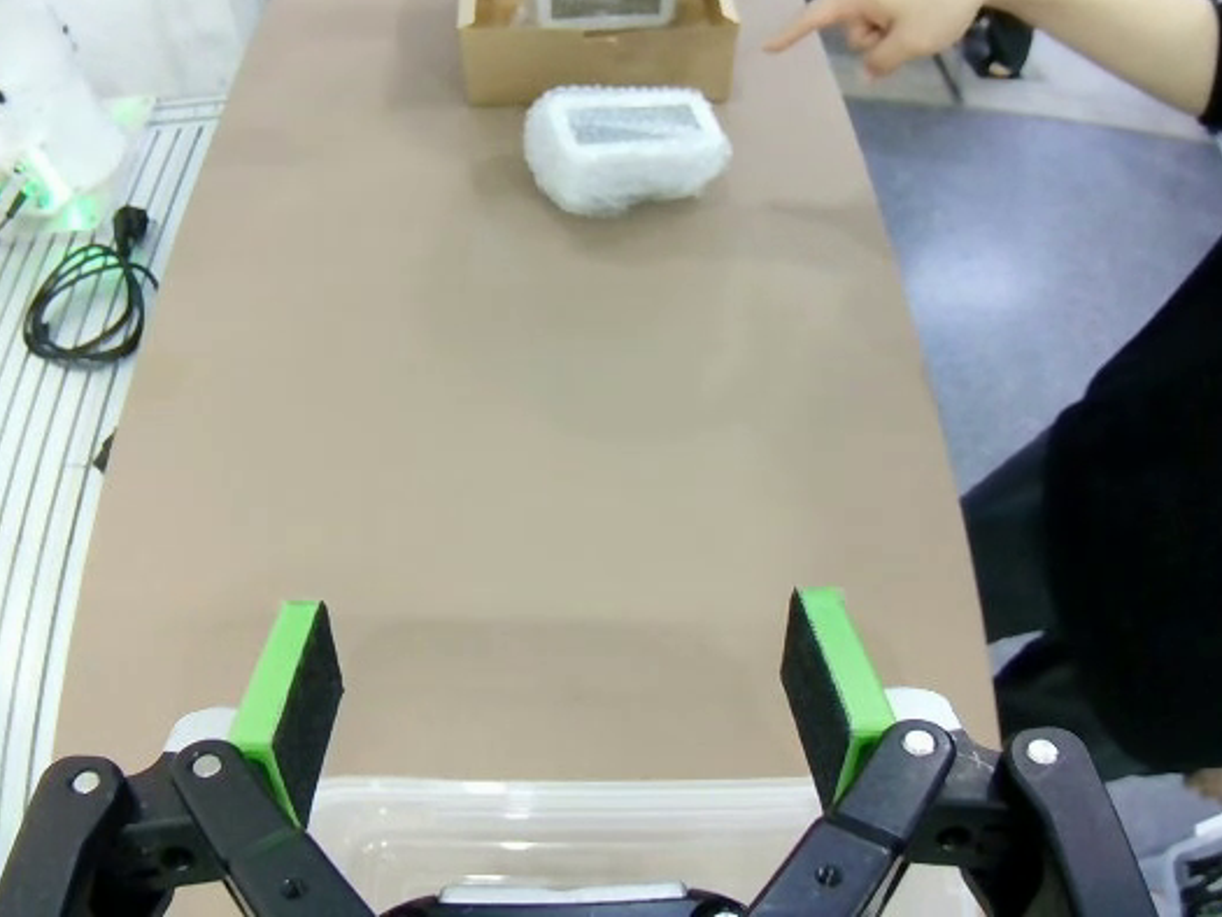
(1) how long is the thing, the wrapped clock
A. 0.30 m B. 0.16 m
Solution: B
(2) Say which is more distant from the camera: the cardboard box or the brown table.
A. the brown table B. the cardboard box
Solution: B
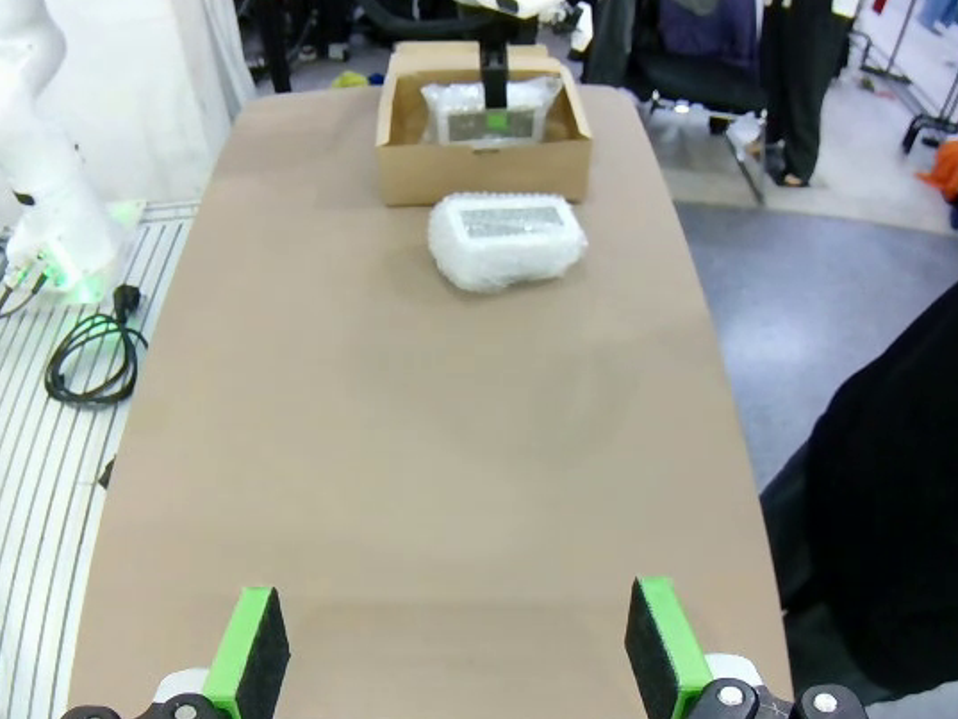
(3) how long is the thing, the loose wrapped clock
A. 0.34 m B. 0.16 m C. 0.08 m
Solution: B
